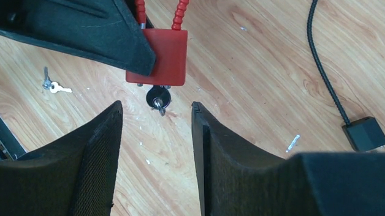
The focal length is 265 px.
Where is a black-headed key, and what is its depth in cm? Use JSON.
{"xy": [158, 97], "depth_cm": 15.8}
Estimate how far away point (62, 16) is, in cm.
13.2
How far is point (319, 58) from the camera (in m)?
0.325
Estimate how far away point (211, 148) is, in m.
0.089
